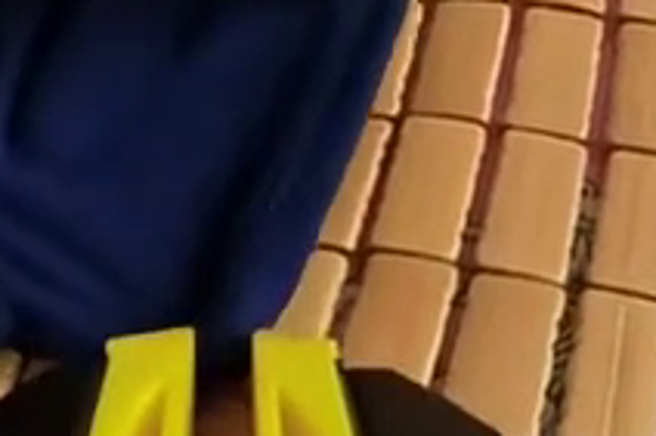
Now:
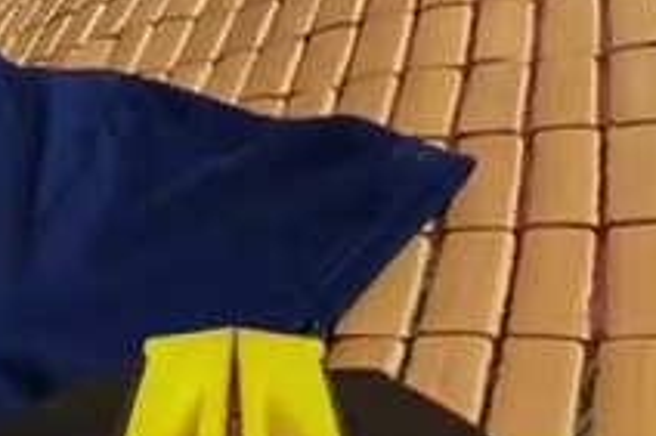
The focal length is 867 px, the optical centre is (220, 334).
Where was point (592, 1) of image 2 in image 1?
out of view
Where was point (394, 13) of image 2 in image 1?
out of view
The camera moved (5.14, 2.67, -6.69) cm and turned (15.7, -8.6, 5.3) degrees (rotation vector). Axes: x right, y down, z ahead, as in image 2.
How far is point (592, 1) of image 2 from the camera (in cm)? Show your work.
Same point in image 1: out of view, so can't triangulate
Estimated depth ≈ 28.5 cm
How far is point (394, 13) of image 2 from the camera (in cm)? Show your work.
Same point in image 1: out of view, so can't triangulate
Estimated depth ≈ 33.0 cm
